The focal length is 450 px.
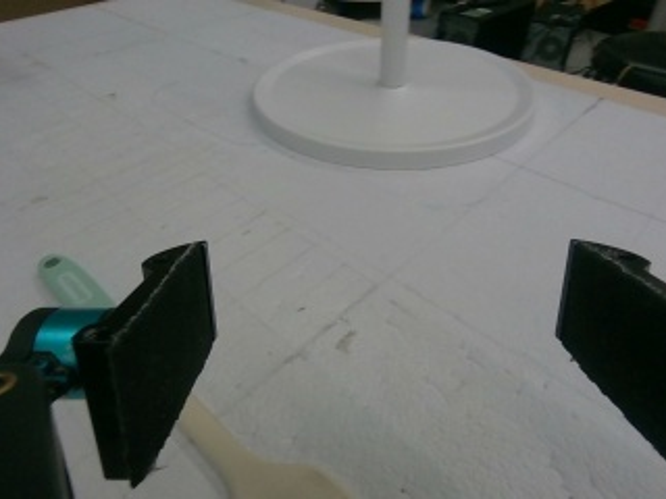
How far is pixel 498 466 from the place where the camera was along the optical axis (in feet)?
0.456

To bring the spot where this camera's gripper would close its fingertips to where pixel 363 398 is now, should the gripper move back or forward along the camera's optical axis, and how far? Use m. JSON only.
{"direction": "forward", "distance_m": 0.046}

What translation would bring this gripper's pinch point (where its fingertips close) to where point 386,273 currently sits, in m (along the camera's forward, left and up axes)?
(0.092, -0.014, -0.004)

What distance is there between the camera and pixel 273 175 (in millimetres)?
268

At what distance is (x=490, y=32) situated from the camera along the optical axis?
4.904 ft

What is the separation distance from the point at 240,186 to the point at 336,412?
150 millimetres

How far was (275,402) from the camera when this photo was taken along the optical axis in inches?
6.21

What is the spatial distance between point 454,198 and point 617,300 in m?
0.168

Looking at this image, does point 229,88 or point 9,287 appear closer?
point 9,287

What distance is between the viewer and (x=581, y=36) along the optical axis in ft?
7.563

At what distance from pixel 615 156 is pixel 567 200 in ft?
0.212

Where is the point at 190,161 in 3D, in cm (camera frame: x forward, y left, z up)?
(28.3, 8.9, 5.5)

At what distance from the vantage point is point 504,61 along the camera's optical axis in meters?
0.367

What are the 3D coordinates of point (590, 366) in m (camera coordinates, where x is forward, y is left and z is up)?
(0.092, -0.053, -0.024)

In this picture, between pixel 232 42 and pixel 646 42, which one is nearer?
pixel 232 42

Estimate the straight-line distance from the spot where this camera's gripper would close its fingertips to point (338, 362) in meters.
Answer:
0.068

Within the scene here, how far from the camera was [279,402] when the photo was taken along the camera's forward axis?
0.517 ft

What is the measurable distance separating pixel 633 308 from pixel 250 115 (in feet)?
0.971

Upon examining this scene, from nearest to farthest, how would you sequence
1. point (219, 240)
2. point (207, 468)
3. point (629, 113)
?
point (207, 468)
point (219, 240)
point (629, 113)

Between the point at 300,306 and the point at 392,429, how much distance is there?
6.4 cm

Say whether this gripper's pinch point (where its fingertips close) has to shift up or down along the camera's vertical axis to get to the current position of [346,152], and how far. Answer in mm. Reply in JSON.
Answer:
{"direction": "up", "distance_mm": 64}

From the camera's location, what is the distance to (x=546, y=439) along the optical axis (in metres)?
0.145

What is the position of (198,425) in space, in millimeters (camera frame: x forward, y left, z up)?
(153, 45, -59)

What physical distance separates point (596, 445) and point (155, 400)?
0.138m

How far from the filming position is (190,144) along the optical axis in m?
0.300

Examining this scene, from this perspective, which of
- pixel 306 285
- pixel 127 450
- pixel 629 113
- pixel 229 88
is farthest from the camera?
pixel 229 88

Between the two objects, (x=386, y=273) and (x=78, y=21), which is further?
(x=78, y=21)
